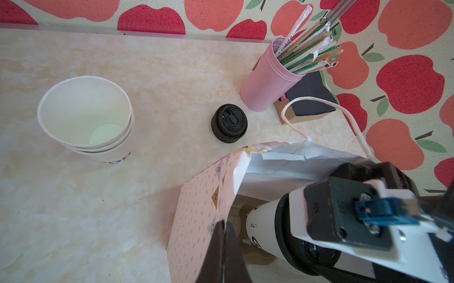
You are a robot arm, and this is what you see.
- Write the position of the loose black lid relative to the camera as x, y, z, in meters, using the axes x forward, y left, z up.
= [0.383, -0.015, 0.032]
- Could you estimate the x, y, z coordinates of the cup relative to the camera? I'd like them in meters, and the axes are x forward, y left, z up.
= [0.231, -0.057, -0.119]
